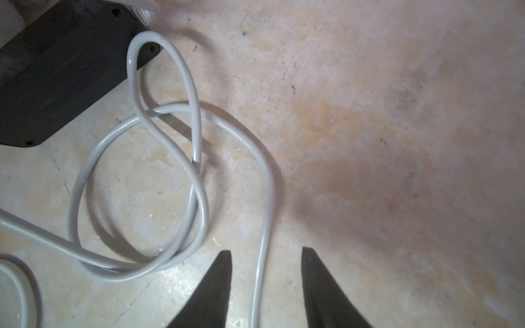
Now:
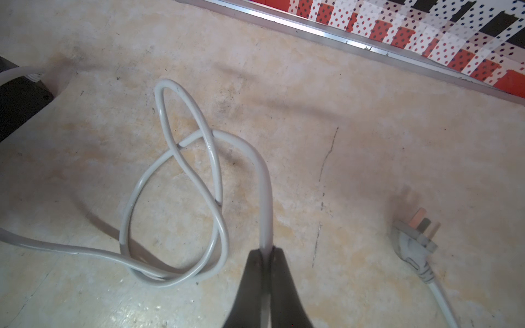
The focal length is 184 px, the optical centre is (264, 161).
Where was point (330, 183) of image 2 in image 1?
out of view
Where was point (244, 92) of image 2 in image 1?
[442, 81]
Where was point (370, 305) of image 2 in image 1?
out of view
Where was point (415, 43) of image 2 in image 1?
out of view
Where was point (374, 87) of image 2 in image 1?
out of view
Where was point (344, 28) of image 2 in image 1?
out of view
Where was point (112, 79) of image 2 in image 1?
[236, 33]
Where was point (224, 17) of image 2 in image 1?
out of view
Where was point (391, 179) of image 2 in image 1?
out of view
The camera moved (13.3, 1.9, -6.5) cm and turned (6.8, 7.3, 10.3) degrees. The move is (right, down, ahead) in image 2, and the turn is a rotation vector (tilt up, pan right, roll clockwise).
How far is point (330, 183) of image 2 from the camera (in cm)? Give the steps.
Same point in image 1: out of view, so can't triangulate
Depth ≈ 20.4 cm
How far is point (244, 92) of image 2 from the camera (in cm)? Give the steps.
Same point in image 1: (442, 81)
Lens distortion: small
With the camera's turn undone = (442, 81) rotated by (-6.8, -7.3, -10.3) degrees = (382, 88)
Parallax in x = 382 - 244 = 138 px
Pixels from centre = 382 - 264 = 118 px
Depth = (focal length * move right - pixels from centre * move ahead) / parallax = (184 * 13.3 - 118 * (-6.5)) / 138 = (2447.2 - (-767)) / 138 = 3214.2 / 138 = 23.3 cm
